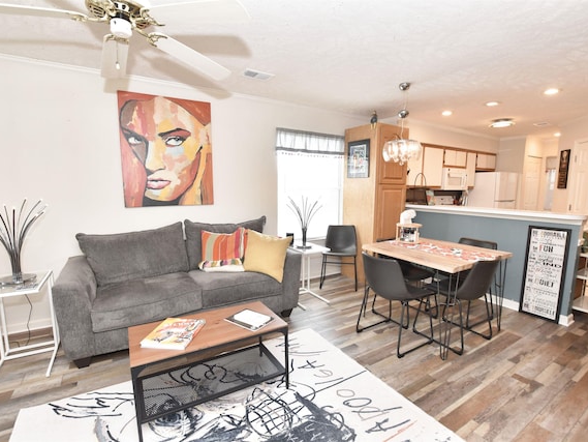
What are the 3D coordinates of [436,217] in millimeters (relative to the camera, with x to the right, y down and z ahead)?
(1991, -41, 4160)

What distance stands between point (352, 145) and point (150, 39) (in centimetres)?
307

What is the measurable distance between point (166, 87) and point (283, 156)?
1556 millimetres

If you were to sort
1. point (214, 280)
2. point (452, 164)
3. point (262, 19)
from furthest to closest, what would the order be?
point (452, 164), point (214, 280), point (262, 19)

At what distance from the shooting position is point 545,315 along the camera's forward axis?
3049 millimetres

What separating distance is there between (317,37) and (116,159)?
2216 millimetres

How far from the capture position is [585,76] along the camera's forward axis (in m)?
2.82

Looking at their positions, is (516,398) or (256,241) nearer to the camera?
(516,398)

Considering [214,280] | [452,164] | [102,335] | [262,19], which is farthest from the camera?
[452,164]

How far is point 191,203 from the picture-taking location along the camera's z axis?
10.9 ft

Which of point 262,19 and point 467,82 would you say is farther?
point 467,82

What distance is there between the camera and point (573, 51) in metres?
2.30

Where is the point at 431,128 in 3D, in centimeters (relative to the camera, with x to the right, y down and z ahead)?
(233, -156, 506)

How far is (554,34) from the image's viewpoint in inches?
80.3

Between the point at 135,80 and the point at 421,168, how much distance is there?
4.13 metres

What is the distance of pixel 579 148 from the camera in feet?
15.1

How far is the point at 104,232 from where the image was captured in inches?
117

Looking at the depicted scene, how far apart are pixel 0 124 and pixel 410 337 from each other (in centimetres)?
398

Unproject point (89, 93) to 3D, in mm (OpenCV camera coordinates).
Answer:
(-1913, -1187, 2780)

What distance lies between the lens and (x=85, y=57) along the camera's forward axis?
2509 millimetres

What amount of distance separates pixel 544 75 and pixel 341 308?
3007 millimetres

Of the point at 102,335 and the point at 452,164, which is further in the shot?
the point at 452,164

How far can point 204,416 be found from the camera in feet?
5.80
